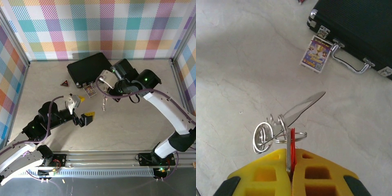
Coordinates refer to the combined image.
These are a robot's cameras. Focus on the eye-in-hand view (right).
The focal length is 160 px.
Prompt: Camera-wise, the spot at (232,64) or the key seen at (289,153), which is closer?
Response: The key seen at (289,153) is nearer.

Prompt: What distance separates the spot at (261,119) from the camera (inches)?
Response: It's 15.3 in away.

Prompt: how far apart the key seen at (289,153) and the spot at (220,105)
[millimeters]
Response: Roughly 351 mm in a straight line.

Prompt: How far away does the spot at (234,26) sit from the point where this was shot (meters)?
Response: Depth: 0.417 m.

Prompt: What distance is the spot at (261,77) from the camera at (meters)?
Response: Around 0.406 m.

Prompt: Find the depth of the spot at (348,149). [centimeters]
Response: It's 41.2 cm away.

